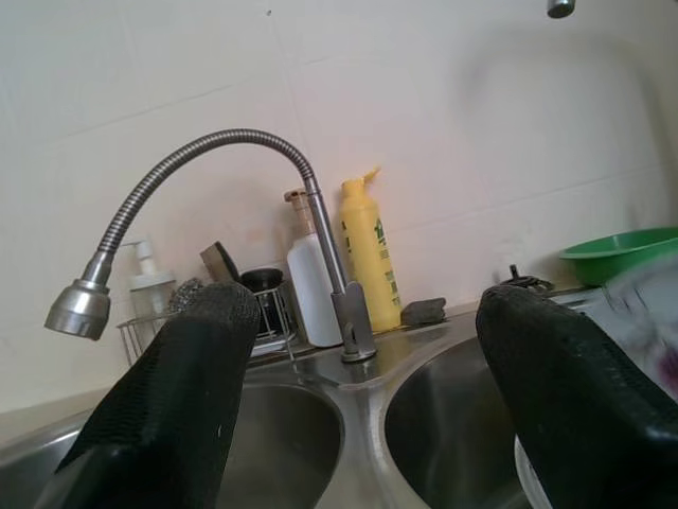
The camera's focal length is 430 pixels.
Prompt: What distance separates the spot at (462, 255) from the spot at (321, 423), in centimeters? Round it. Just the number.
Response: 29

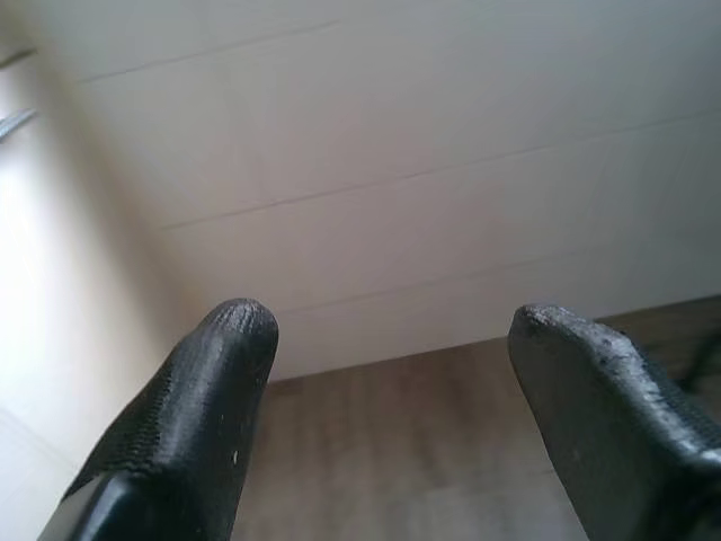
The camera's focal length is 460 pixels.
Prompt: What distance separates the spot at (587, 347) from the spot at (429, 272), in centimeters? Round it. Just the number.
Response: 79

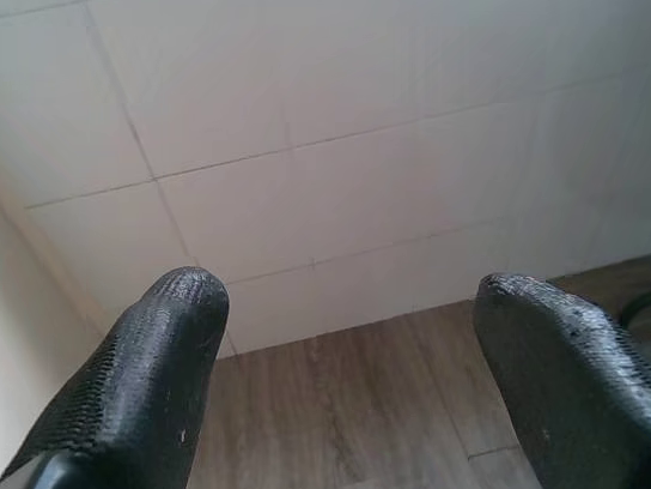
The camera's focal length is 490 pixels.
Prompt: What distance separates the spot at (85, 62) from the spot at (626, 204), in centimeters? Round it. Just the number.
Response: 93

